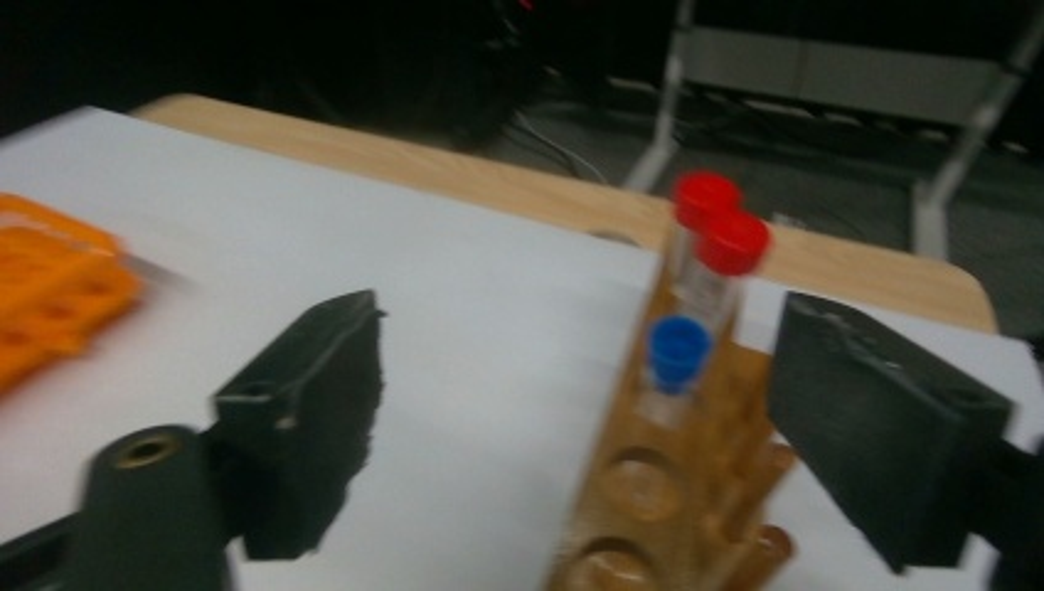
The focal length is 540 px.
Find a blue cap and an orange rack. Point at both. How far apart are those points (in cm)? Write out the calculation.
Blue cap: at (680, 338), depth ≈ 14.3 cm
Orange rack: at (70, 289), depth ≈ 29.1 cm
Gap in the image plane ≈ 29.0 cm
Depth gap = 29.1 − 14.3 = 14.8 cm
Distance = √(gap in the image plane² + depth gap²) = √(29.0² + 14.8²) = 32.6 cm
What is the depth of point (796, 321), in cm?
8.7
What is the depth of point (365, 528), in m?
0.228
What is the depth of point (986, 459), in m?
0.061
